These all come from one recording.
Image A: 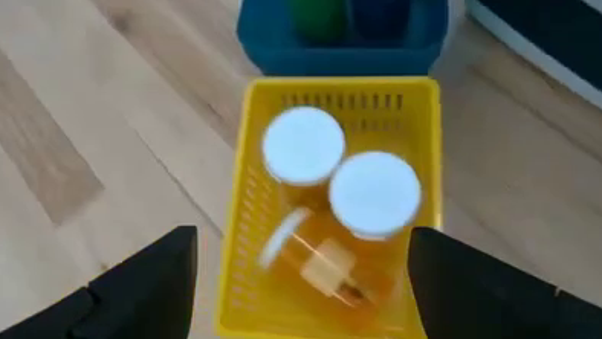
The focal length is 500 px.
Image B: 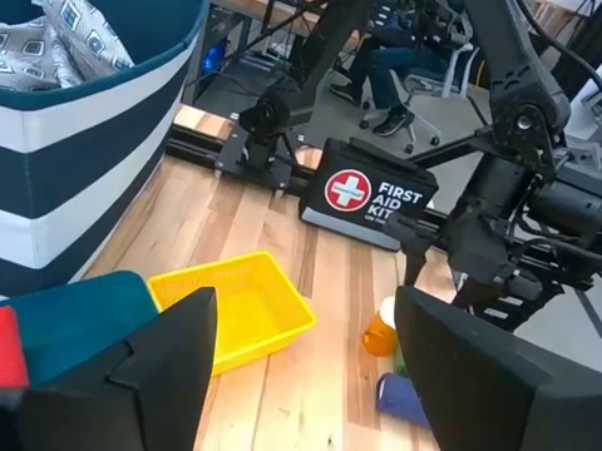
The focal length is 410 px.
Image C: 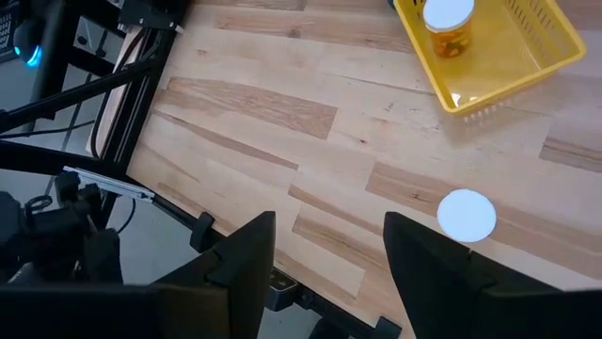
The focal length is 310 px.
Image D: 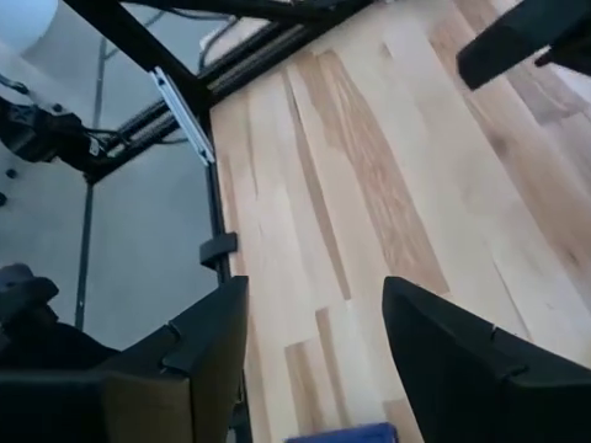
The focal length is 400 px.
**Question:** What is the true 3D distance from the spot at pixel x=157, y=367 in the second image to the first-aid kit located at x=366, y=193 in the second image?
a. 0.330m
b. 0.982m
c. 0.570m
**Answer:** c. 0.570m

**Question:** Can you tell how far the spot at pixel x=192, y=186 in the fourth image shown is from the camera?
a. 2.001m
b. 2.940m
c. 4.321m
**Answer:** a. 2.001m

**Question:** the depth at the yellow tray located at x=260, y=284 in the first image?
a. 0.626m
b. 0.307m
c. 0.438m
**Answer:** b. 0.307m

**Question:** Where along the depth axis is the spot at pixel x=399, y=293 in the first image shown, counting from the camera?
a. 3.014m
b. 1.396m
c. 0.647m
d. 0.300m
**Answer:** d. 0.300m

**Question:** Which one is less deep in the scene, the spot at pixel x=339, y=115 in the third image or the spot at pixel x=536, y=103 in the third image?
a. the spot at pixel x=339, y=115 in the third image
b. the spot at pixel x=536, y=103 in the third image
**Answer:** b. the spot at pixel x=536, y=103 in the third image

